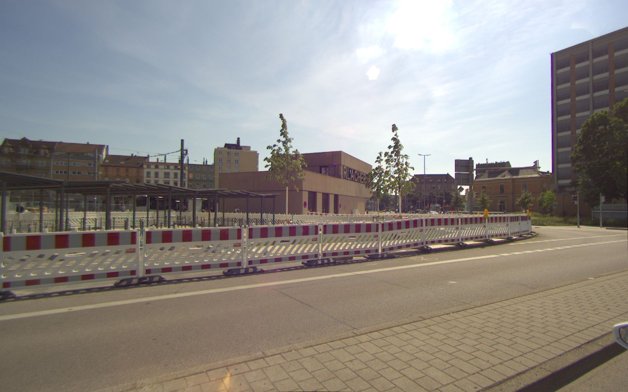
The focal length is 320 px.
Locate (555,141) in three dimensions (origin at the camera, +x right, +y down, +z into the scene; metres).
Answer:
(56.74, -12.97, 76.51)

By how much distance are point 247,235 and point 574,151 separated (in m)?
59.9

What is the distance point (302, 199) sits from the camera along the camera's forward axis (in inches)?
1068

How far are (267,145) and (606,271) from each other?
12748 millimetres

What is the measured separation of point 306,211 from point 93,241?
2094cm

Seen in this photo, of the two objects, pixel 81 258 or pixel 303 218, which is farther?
pixel 303 218

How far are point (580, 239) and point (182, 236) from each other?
52.6 ft

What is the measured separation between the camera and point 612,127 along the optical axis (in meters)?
45.6

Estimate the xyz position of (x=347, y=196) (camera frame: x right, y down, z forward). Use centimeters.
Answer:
(362, -21, 3760)

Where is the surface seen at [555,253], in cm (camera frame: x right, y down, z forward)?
(732, 162, 984)

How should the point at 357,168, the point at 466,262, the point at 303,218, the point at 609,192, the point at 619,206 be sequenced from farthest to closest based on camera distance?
the point at 619,206 → the point at 609,192 → the point at 357,168 → the point at 303,218 → the point at 466,262

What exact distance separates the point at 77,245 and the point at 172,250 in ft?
20.2

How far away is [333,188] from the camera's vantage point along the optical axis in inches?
1332

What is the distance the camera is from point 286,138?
1541cm

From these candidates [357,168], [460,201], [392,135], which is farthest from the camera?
[460,201]

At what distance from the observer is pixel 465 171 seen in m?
30.4

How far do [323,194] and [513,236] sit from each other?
19.2 meters

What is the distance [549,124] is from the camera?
7743cm

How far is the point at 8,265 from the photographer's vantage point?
309 inches

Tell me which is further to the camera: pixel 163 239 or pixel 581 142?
pixel 581 142

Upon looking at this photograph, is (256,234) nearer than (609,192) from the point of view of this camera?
Yes

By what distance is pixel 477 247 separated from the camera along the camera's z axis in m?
11.5

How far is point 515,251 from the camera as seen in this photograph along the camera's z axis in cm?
1059
